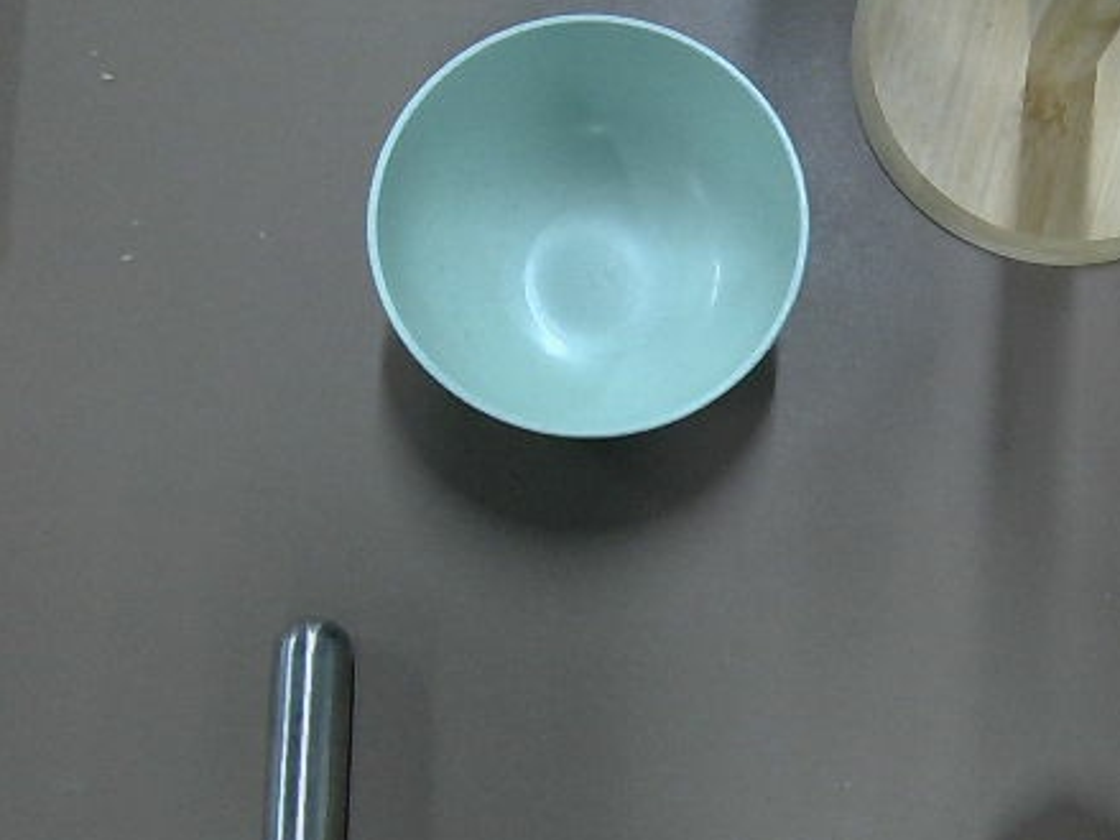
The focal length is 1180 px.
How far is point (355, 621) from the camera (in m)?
0.396
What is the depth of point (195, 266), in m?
0.411
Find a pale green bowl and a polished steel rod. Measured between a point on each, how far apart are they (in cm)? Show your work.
Pale green bowl: pixel (590, 205), depth ≈ 41.1 cm
Polished steel rod: pixel (307, 792), depth ≈ 37.1 cm
Gap across the image ≈ 21.2 cm
Depth gap = 41.1 - 37.1 = 4.0 cm
Total distance = √(gap across the image² + depth gap²) = √(21.2² + 4.0²) = 21.6 cm
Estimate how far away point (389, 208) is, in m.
0.362
